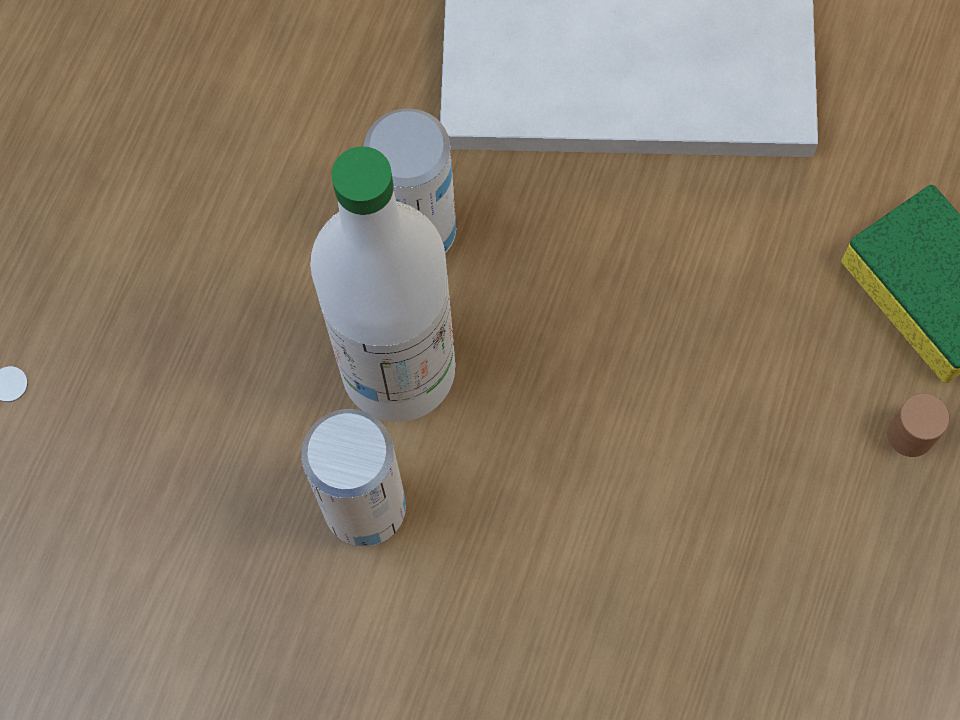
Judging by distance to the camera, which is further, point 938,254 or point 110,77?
point 110,77

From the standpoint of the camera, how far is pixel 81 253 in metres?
1.17

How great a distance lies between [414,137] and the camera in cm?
104.8

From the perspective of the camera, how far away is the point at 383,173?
856 mm

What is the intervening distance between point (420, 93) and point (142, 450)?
1.035ft

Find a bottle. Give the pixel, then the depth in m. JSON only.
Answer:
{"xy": [384, 293], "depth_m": 0.936}

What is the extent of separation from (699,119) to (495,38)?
153 millimetres

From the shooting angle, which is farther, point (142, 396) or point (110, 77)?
point (110, 77)

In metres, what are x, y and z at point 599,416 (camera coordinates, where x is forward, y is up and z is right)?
(1.128, -0.037, 0.078)

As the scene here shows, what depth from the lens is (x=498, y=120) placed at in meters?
1.18

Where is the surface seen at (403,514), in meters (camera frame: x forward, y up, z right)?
(1.096, -0.099, -0.049)

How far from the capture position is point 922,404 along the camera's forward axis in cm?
108.4

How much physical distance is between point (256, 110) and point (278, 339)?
0.17 m

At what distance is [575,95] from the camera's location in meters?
1.18

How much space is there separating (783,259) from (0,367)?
1.739 feet

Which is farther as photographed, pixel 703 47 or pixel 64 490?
pixel 703 47

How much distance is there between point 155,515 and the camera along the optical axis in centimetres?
111.1

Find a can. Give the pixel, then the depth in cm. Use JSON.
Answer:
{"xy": [355, 476], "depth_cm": 97.9}

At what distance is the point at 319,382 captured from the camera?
1.14 metres
